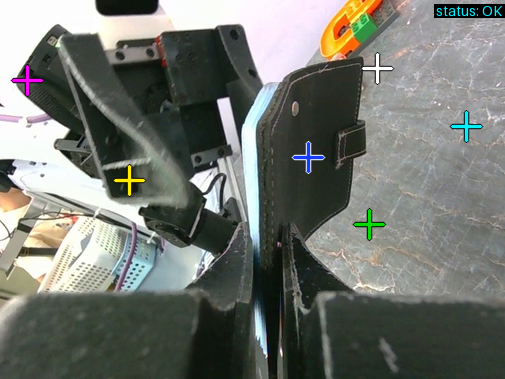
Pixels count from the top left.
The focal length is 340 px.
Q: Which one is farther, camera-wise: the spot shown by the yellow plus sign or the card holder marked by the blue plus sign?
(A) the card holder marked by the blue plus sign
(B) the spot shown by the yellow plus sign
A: B
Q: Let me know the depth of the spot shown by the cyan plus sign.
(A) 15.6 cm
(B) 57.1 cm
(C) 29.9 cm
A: C
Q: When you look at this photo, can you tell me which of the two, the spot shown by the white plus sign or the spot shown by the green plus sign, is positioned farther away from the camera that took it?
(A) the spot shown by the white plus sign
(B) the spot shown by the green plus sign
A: A
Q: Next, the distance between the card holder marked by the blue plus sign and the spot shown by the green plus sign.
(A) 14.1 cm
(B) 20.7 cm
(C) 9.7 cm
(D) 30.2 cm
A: B
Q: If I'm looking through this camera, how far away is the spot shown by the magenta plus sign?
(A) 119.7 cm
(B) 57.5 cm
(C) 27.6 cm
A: C
